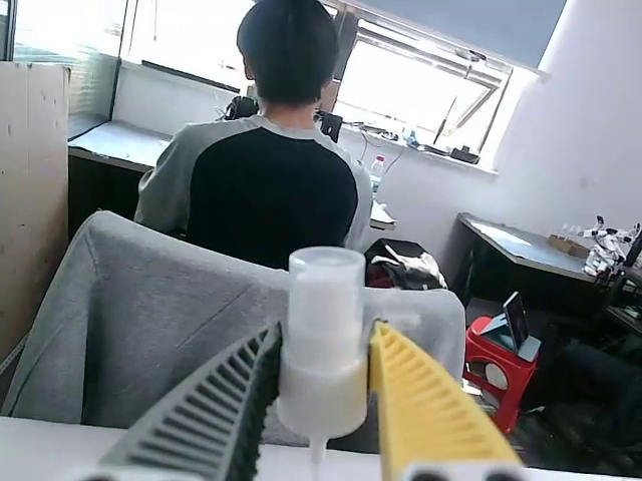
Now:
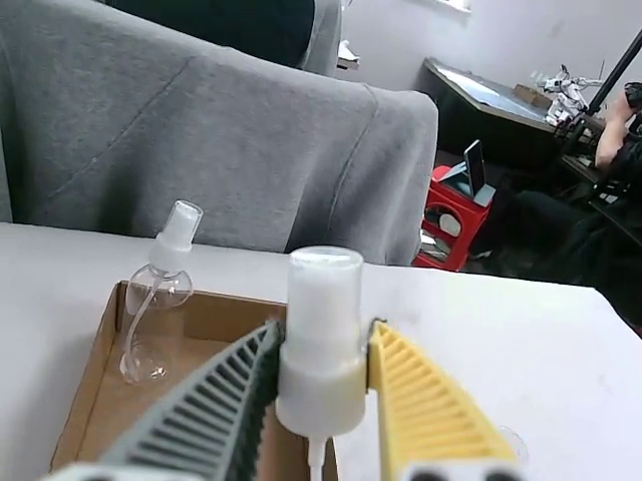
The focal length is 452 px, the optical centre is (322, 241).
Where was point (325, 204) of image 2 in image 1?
hidden
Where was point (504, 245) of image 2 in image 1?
[557, 400]
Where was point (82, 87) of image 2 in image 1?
[158, 308]
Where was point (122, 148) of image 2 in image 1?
[185, 354]
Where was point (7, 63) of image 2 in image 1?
[100, 289]
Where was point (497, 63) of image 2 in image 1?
[528, 215]
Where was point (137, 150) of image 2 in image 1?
[198, 355]
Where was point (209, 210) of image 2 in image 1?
hidden
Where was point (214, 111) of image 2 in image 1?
[265, 324]
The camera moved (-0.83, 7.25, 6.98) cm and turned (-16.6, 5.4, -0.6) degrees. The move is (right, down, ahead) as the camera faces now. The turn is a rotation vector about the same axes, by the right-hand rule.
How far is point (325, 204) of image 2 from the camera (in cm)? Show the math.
In image 1: hidden, so can't triangulate
Depth by eye ≈ 58.7 cm
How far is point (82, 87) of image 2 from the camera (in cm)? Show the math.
In image 1: (158, 308)
Lens distortion: small
Without the rotation = (158, 308) rotated by (16.6, -5.4, 0.6) degrees = (108, 174)
Shift in y = 174 - 87 = 87 px
Pixels from centre = 174 - 241 = -67 px
Depth = (focal length · move down - pixels from centre · move ahead) / shift = (452 · 7.25 - (-67) · 6.98) / 87 = (3277 - (-467.66)) / 87 = 3744.66 / 87 = 43.0 cm
